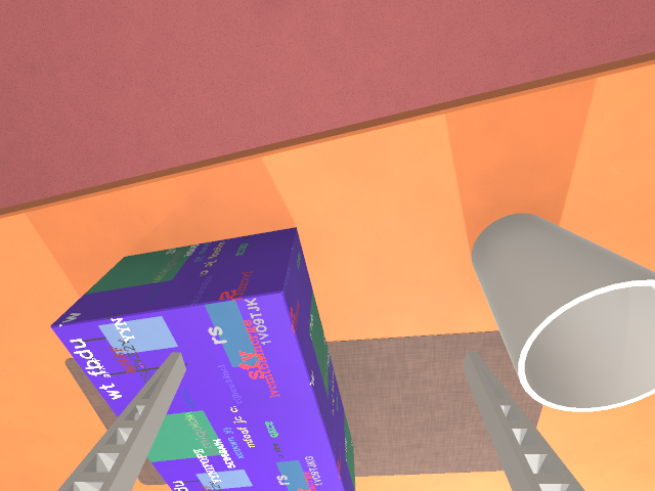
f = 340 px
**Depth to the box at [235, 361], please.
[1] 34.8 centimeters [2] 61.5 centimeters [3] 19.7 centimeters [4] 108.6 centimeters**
[3]

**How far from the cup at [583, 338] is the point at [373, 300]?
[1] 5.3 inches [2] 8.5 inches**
[1]

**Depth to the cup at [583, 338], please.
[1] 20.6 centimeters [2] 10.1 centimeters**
[1]

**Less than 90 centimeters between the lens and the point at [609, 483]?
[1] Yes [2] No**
[1]

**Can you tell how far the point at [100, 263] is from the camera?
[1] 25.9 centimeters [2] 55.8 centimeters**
[1]

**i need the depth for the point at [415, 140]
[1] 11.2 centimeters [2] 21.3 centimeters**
[2]

